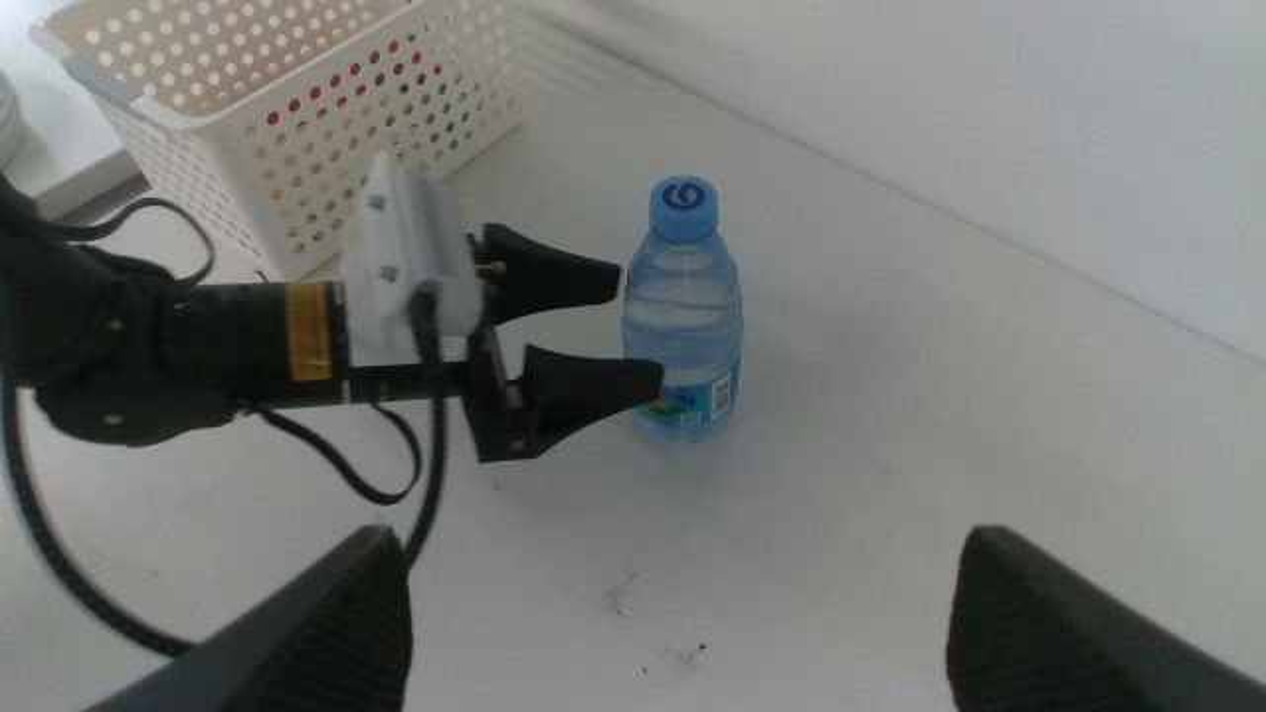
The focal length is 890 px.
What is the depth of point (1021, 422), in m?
0.533
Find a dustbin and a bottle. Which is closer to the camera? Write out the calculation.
Dustbin: at (297, 99), depth ≈ 52.5 cm
Bottle: at (683, 317), depth ≈ 43.6 cm
Compare the depths: 43.6 < 52.5
Closer to the camera: bottle
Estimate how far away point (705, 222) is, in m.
0.401
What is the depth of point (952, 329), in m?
0.579
